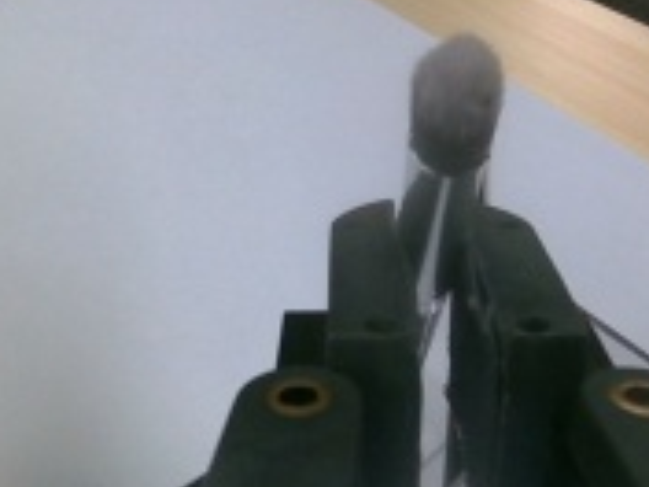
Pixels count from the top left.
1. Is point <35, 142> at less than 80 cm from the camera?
yes
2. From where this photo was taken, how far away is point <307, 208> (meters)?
0.359 m
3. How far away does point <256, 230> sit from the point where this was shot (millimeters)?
356 mm
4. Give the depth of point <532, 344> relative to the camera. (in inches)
3.0 in
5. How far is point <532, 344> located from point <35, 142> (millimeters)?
387 mm
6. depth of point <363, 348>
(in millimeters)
78 mm
